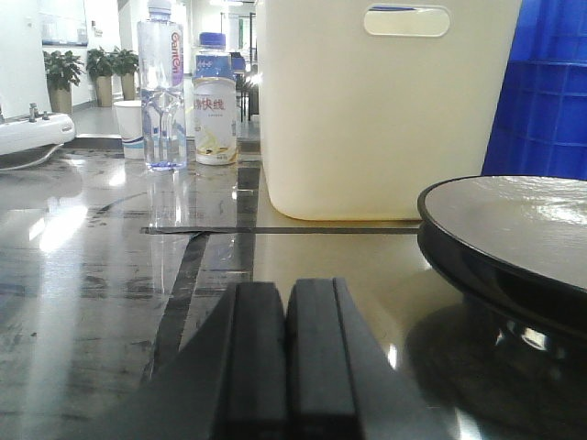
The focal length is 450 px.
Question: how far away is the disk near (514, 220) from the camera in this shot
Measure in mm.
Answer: I'd estimate 316 millimeters.

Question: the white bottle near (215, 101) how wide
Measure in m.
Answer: My estimate is 0.060 meters.

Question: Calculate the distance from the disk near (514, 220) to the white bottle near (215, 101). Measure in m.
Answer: 0.446 meters or so.

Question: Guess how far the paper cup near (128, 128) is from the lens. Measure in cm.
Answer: It's about 68.4 centimeters away.

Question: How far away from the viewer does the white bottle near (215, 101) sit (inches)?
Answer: Roughly 25.4 inches from the viewpoint.

